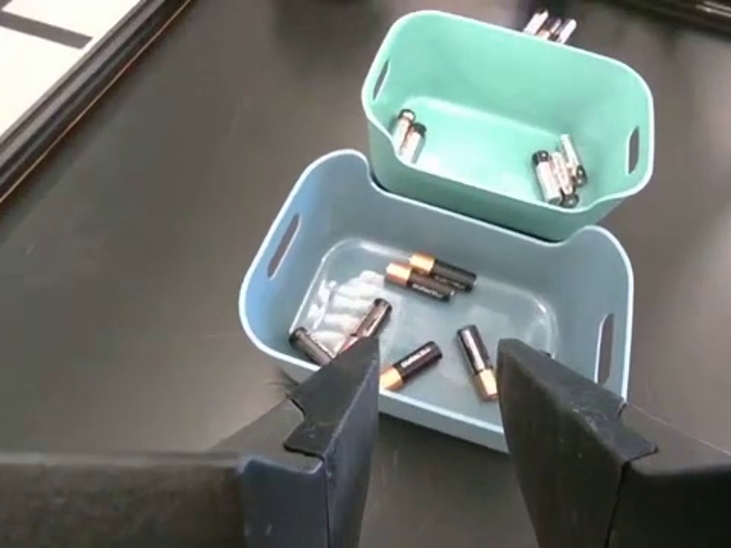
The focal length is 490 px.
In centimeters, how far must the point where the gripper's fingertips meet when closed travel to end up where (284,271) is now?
19.9

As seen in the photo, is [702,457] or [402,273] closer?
[702,457]

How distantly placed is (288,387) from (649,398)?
0.783 feet

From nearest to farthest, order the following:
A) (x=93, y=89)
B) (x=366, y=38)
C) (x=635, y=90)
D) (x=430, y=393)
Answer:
1. (x=430, y=393)
2. (x=635, y=90)
3. (x=93, y=89)
4. (x=366, y=38)

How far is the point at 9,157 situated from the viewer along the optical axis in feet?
1.22

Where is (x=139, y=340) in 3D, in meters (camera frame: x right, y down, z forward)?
(-0.143, 0.042, 0.319)

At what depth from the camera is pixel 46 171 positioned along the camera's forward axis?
0.38 metres

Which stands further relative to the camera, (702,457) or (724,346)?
(724,346)

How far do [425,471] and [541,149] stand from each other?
28.8 centimetres

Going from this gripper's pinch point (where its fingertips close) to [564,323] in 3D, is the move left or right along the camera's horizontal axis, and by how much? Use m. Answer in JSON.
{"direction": "right", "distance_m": 0.118}

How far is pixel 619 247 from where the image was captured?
280 millimetres

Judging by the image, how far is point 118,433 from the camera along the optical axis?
0.29 m

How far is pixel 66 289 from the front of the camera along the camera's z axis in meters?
0.33

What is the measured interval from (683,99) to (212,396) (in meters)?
0.51

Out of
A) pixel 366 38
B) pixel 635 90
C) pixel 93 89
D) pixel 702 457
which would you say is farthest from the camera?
pixel 366 38

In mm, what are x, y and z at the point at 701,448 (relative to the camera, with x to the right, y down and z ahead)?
(43, 22, 60)

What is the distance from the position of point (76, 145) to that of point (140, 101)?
6.4 centimetres

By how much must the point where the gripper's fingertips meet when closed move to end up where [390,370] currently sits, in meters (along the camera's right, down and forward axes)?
(-0.001, 0.039, 0.193)

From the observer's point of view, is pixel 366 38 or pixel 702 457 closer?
pixel 702 457

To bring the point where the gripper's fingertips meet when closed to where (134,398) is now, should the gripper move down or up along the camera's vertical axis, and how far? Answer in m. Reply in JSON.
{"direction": "down", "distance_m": 0.054}

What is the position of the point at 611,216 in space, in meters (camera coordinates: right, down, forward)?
(0.203, -0.047, 0.395)

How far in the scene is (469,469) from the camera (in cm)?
29.0

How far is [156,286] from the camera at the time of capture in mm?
339

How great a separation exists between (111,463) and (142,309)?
0.32 meters

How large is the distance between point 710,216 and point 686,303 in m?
0.10

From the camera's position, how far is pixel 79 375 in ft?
1.00

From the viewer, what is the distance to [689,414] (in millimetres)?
313
